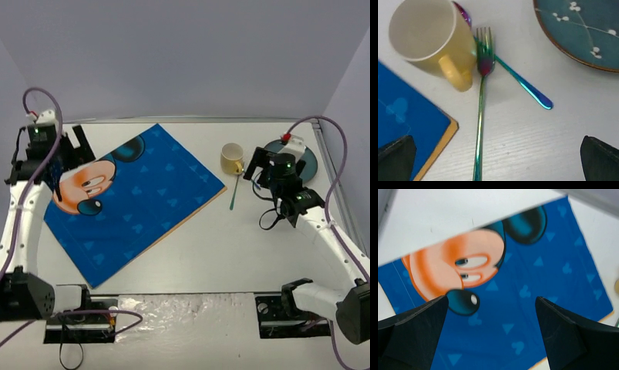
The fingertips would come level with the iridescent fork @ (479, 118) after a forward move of 13.4 centimetres.
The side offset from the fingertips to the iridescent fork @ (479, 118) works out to 2.1 centimetres to the left.
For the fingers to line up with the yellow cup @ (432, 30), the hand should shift 7.8 centimetres to the left.
